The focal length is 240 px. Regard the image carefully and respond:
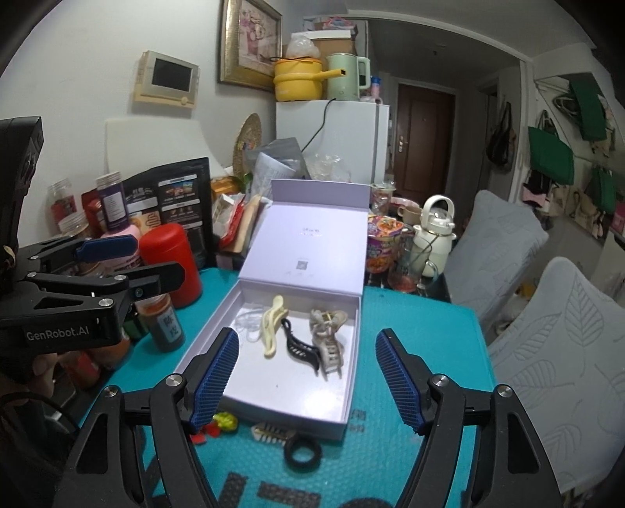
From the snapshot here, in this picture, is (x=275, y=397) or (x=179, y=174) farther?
(x=179, y=174)

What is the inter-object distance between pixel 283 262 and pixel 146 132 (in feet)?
1.646

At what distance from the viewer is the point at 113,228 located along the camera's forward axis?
35.6 centimetres

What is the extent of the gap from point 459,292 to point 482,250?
16.6 centimetres

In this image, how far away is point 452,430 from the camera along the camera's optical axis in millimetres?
51

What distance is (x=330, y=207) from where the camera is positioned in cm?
52.1

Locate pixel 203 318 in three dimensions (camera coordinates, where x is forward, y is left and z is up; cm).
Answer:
(41.5, 19.4, -9.7)

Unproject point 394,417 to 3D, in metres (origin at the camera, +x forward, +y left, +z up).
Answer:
(0.258, -0.115, -0.200)

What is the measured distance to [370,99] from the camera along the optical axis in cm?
86.1

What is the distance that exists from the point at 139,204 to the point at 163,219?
6.8cm

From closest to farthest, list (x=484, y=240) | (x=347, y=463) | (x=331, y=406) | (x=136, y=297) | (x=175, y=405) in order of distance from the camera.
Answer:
(x=175, y=405) < (x=136, y=297) < (x=347, y=463) < (x=331, y=406) < (x=484, y=240)

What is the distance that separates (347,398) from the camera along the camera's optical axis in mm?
277

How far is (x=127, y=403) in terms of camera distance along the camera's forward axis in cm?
5.9

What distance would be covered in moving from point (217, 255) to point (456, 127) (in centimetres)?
382.5

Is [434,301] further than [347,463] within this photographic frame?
Yes

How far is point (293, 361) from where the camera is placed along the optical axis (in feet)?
1.126

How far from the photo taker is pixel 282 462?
0.693 ft
